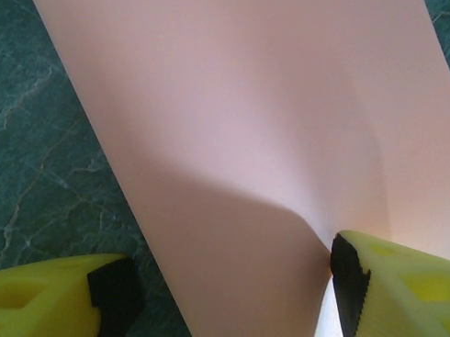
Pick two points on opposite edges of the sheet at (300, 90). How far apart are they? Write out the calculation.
Real size ≈ 9.0 cm
Opposite edges: (110, 164), (437, 38)
Size in the image = √((437 - 110)² + (164 - 38)²) = 350 px
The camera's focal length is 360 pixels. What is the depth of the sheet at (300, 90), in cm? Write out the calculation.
Distance from the camera = focal length · real size / size in the image = 360 · 9.0 / 350 = 9.3 cm
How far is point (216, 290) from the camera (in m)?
0.088
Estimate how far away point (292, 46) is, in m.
0.090
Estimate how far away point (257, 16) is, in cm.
8.8
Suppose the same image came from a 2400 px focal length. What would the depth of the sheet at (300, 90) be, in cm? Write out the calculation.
Distance from the camera = focal length · real size / size in the image = 2400 · 9.0 / 350 = 61.7 cm
